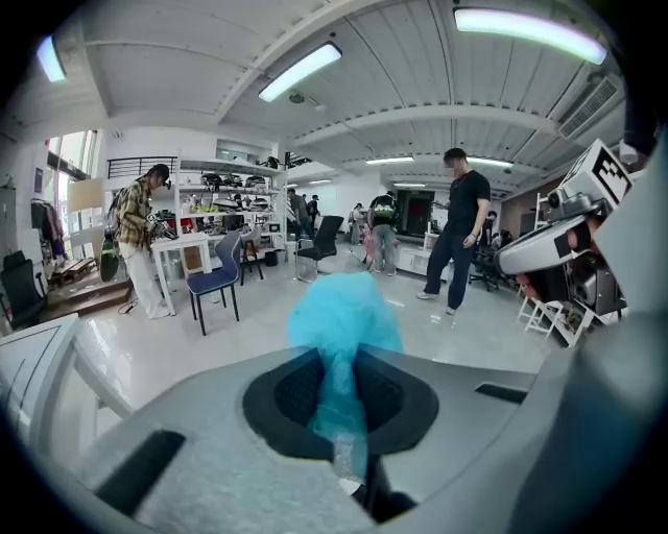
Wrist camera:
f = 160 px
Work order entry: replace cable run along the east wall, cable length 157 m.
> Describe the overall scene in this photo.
The photo shows a bright indoor workshop or lab with a white ceiling, long ceiling lights and a glossy pale floor. Several people are standing around among chairs, a white table and shelves full of equipment. In the foreground, a grey gripper holds something thin and translucent.
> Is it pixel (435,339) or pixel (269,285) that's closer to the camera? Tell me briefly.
Pixel (435,339) is the nearer one.
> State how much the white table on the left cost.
Can't tell from the photo.
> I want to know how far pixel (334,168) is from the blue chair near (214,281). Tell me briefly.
Estimated: 5.06 m.
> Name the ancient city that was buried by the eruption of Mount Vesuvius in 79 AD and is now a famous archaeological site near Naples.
The city was Pompeii.
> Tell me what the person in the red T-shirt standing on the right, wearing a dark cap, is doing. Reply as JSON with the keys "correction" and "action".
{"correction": "the T-shirt is black, not red", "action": "standing"}
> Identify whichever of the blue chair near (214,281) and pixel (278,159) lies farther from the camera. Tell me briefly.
Pixel (278,159) is further.
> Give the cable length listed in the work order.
The listed cable length is 157 m.
